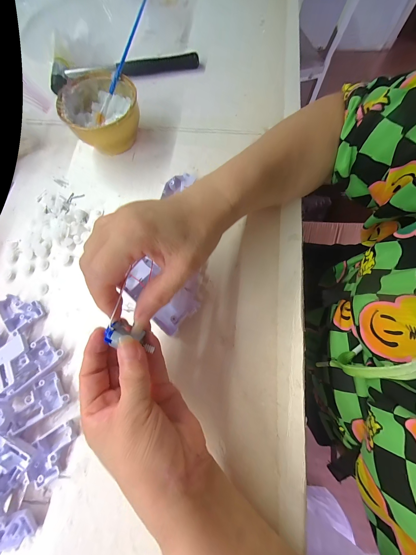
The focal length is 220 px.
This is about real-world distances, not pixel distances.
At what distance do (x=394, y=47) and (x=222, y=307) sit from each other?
6.904 feet

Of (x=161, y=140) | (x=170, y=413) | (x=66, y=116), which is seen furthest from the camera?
(x=161, y=140)

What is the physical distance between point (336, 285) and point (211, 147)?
279mm

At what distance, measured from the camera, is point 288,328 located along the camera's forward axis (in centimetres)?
23.6

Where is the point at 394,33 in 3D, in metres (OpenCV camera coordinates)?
(1.000, -1.308, 1.182)

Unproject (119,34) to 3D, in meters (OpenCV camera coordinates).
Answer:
(-0.192, -0.525, 0.477)

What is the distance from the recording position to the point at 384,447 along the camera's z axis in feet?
0.594

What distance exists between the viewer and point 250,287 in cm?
24.9

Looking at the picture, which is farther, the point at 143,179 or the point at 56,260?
the point at 143,179

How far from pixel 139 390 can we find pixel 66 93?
0.368 meters

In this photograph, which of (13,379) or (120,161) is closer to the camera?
(13,379)

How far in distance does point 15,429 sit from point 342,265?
426mm

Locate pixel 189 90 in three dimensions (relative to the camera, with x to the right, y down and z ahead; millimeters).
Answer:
(-29, -291, 342)

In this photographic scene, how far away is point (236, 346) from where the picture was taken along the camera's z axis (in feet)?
0.753

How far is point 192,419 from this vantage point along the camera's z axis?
0.172m

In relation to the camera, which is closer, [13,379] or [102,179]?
[13,379]

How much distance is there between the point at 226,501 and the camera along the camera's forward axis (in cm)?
14.9

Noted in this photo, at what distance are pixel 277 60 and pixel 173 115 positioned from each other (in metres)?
0.325

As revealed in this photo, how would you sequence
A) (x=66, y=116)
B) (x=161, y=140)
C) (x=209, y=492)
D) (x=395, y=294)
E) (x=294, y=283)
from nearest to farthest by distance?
(x=209, y=492)
(x=395, y=294)
(x=294, y=283)
(x=66, y=116)
(x=161, y=140)

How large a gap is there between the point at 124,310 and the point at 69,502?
17.4 centimetres

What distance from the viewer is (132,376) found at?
149mm

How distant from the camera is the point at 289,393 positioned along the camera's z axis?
0.709 ft

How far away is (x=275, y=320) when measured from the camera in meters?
0.239
